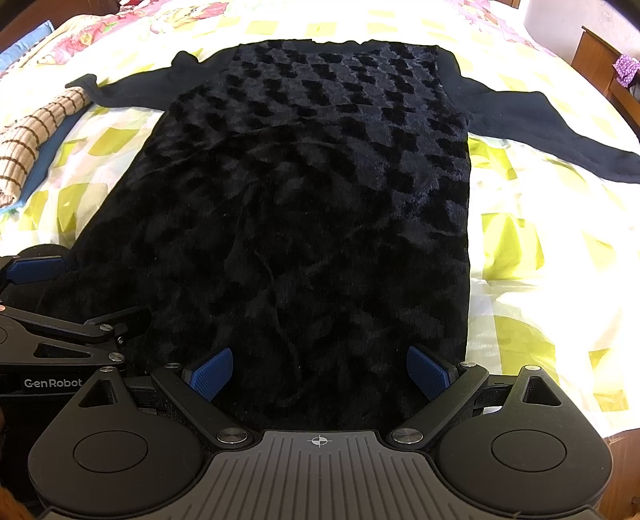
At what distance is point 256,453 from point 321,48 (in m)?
0.491

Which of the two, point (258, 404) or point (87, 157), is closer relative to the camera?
point (258, 404)

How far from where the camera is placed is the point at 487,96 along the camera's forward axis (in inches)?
10.64

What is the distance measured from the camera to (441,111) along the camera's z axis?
267mm

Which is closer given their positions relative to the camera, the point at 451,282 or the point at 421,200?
the point at 451,282

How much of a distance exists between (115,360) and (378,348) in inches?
5.36

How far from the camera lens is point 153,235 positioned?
0.212 m

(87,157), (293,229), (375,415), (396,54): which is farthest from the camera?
(396,54)

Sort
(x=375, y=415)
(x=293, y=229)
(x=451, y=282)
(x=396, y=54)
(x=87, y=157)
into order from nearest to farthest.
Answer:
(x=375, y=415), (x=451, y=282), (x=293, y=229), (x=87, y=157), (x=396, y=54)

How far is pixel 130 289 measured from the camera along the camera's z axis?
0.187 m

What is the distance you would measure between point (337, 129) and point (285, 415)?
0.790 feet

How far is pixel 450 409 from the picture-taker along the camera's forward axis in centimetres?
6.6

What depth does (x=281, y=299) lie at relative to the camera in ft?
0.621

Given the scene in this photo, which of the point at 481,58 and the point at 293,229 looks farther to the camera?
the point at 481,58

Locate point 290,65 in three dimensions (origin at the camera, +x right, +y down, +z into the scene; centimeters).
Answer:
(-4.3, -29.4, 33.8)

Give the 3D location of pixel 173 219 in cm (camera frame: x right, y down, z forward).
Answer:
(-12.0, -4.7, 21.8)

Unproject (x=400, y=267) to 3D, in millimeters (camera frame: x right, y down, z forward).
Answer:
(52, -6, 191)

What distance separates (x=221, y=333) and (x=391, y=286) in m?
0.112

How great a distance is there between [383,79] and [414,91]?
43 millimetres

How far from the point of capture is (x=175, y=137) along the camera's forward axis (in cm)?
26.9

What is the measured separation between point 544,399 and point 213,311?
0.184 metres

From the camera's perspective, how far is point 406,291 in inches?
7.20

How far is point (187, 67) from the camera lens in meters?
0.334
